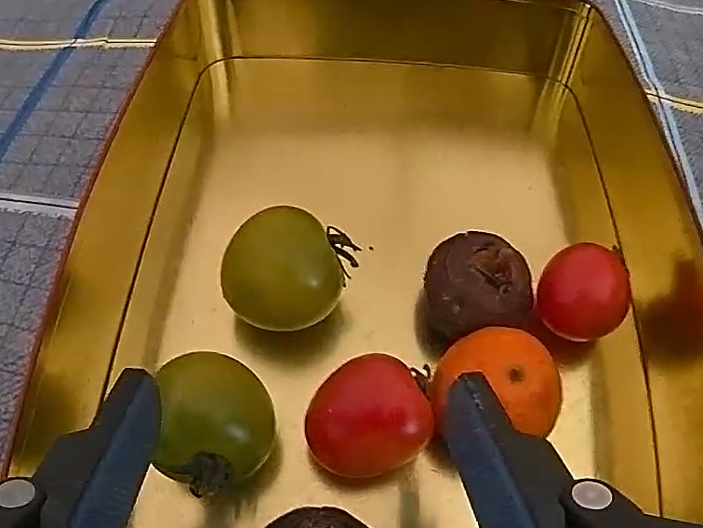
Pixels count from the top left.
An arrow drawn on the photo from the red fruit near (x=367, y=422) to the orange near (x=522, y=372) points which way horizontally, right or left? right
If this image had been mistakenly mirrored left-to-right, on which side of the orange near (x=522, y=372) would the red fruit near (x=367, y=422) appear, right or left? right
